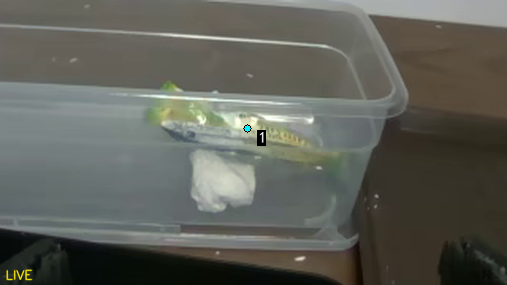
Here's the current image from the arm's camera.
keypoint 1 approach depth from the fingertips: 157 mm.
